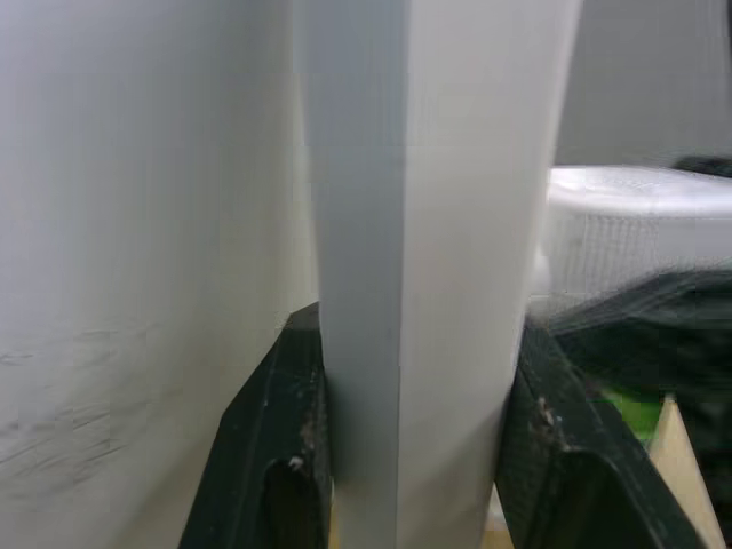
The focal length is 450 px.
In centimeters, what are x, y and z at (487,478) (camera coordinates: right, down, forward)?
(2.1, 3.3, 7.3)

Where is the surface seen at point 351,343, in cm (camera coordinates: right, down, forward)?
(-0.1, 0.9, 6.2)

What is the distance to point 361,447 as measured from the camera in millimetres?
69

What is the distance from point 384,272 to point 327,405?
0.087 ft

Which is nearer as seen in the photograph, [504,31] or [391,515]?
[504,31]

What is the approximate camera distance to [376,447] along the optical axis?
66mm

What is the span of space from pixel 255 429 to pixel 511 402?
3.7 centimetres

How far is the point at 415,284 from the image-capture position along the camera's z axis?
0.055 m

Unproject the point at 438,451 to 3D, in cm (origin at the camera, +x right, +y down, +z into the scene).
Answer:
(1.1, 2.5, 6.5)

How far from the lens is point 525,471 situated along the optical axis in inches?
2.59

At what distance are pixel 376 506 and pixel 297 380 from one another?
2.5 cm

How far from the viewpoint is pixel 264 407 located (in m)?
0.064

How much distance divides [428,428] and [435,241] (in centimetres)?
2.6

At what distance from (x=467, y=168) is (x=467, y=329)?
2.0 centimetres

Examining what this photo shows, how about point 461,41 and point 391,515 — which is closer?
point 461,41

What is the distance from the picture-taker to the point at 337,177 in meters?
0.056

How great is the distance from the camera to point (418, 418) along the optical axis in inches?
2.40

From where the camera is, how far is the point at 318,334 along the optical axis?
0.239 ft

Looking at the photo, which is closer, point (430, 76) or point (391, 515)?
point (430, 76)

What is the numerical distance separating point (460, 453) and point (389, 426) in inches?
0.52

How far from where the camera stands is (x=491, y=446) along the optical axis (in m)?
0.070
